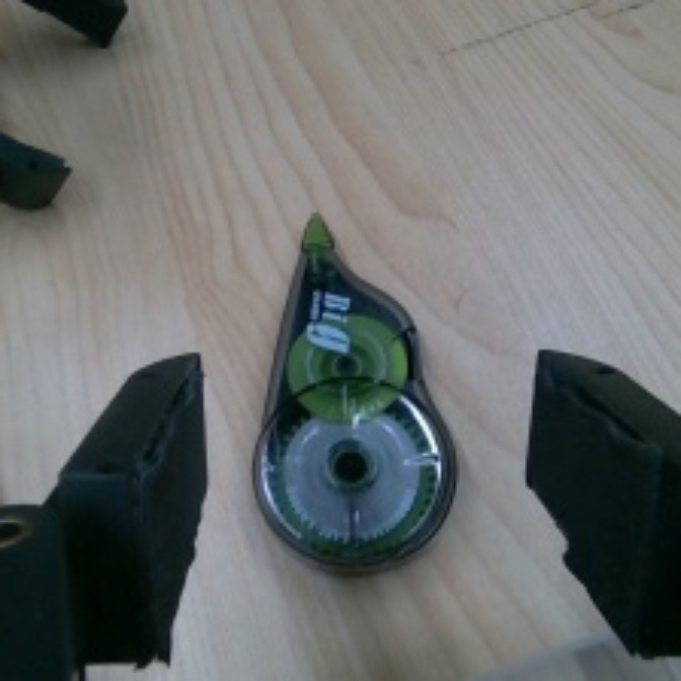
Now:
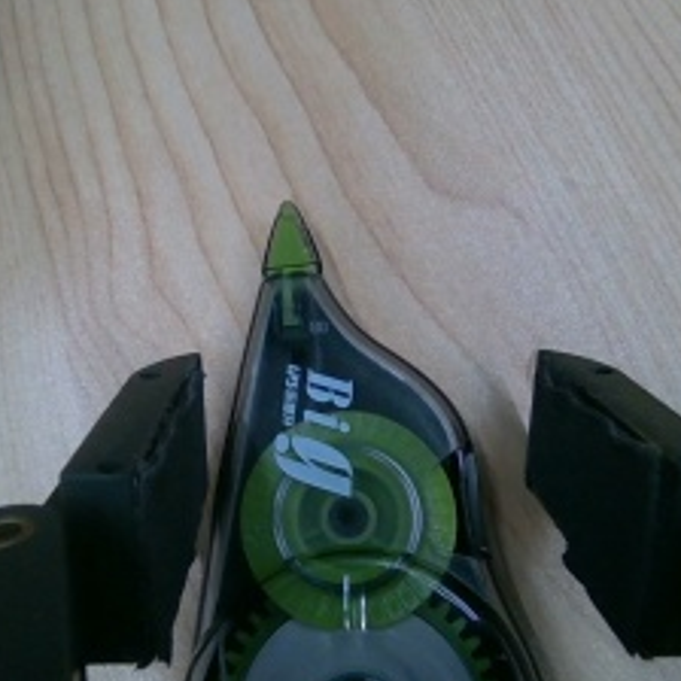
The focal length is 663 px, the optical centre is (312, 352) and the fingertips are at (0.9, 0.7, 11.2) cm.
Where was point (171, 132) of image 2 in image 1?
[247, 184]
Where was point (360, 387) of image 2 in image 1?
[353, 301]
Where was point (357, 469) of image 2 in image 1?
[353, 340]
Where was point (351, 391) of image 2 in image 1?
[348, 303]
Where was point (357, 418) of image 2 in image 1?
[352, 316]
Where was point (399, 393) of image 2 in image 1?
[376, 306]
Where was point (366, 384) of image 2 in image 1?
[357, 300]
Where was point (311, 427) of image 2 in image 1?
[326, 320]
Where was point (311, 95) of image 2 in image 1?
[330, 163]
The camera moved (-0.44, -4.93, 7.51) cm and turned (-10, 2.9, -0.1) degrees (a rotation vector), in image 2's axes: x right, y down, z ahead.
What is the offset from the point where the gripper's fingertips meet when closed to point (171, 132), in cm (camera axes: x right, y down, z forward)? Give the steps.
Match in image 1: (247, 184)
Lens distortion: small
Corrected for the turn = (247, 184) rotated by (10, -2.9, 0.1) degrees = (208, 52)
Parallax in y = 52 − 132 = -80 px
Pixels from centre = 52 − 352 = -300 px
Depth = (focal length × move down − pixels from centre × move ahead) / parallax = (663 × (-4.93) − (-300) × 7.51) / (-80) = (-3268.59 − (-2253)) / (-80) = -1015.59 / (-80) = 12.7 cm
Right of the camera = (x − centre x) × depth / focal length = (171 − 312) × 12.7 / 663 = -2.7 cm
Down from the camera = (y − centre y) × depth / focal length = (132 − 352) × 12.7 / 663 = -4.2 cm
Offset = (right, down, depth) − fingertips = (-2.7, -4.2, 12.7) − (0.9, 0.7, 11.2) = (-3.6, -4.9, 1.5) cm
Between the fingers? no
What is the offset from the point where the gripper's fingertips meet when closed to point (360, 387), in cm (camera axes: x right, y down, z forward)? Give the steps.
Match in image 1: (353, 301)
Lens distortion: small
Corrected for the turn = (353, 301) rotated by (10, -2.9, 0.1) degrees = (320, 182)
Parallax in y = 182 − 387 = -205 px
Pixels from centre = 182 − 352 = -170 px
Depth = (focal length × move down − pixels from centre × move ahead) / parallax = (663 × (-4.93) − (-170) × 7.51) / (-205) = (-3268.59 − (-1276.7)) / (-205) = -1991.89 / (-205) = 9.7 cm
Right of the camera = (x − centre x) × depth / focal length = (360 − 312) × 9.7 / 663 = 0.7 cm
Down from the camera = (y − centre y) × depth / focal length = (387 − 352) × 9.7 / 663 = 0.5 cm
Offset = (right, down, depth) − fingertips = (0.7, 0.5, 9.7) − (0.9, 0.7, 11.2) = (-0.2, -0.2, -1.5) cm
Between the fingers? yes
